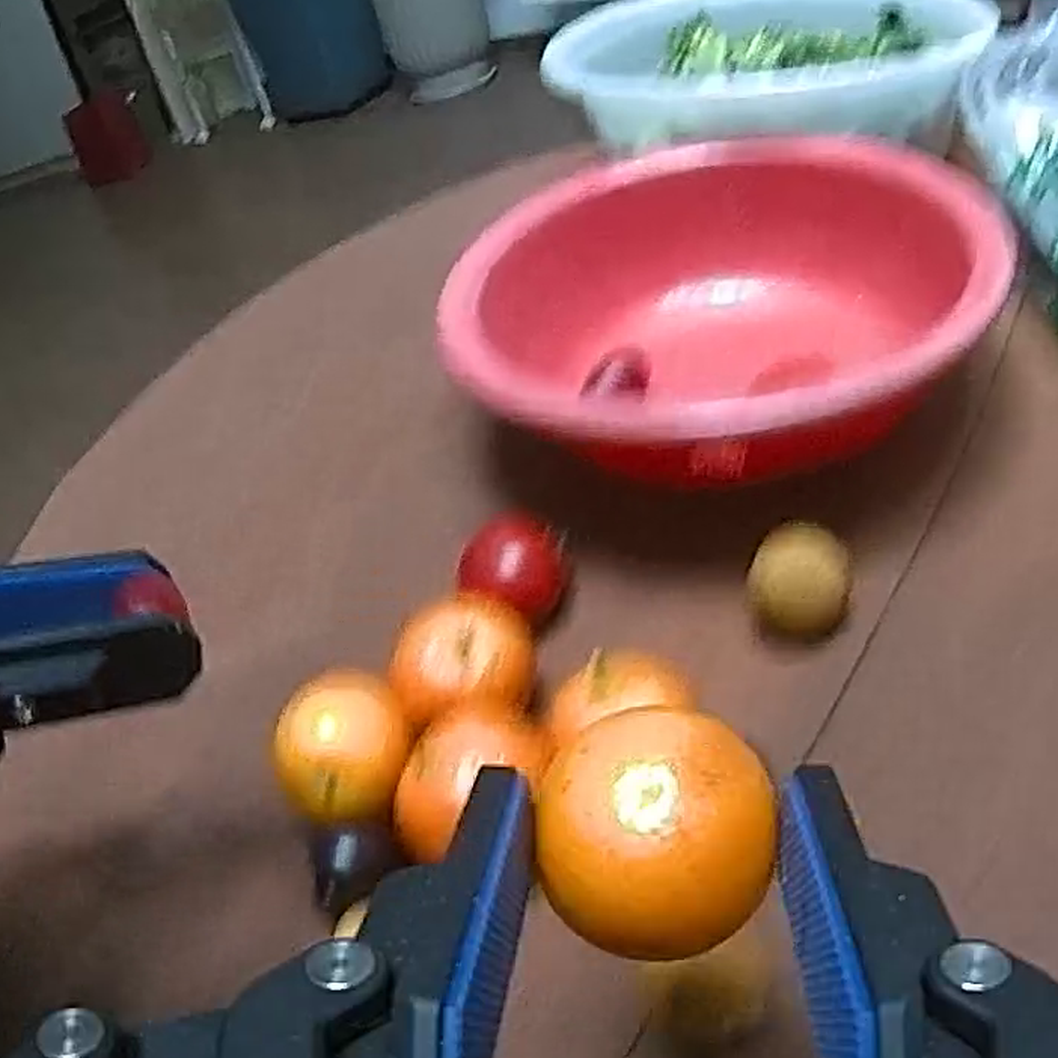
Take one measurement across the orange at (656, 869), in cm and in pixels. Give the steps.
True size ≈ 3.3 cm
Endpoints: (656, 707), (656, 960)
Apparent size = 960 − 707 = 253 px
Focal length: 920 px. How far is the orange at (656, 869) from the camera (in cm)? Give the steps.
Distance from the camera = focal length × true size ÷ apparent size = 920 × 3.3 ÷ 253 = 12.0 cm
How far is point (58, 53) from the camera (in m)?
2.494
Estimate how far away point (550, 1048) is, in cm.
18.9
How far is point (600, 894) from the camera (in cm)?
10.9
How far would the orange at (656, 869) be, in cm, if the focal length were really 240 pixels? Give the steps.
Distance from the camera = focal length × true size ÷ apparent size = 240 × 3.3 ÷ 253 = 3.1 cm
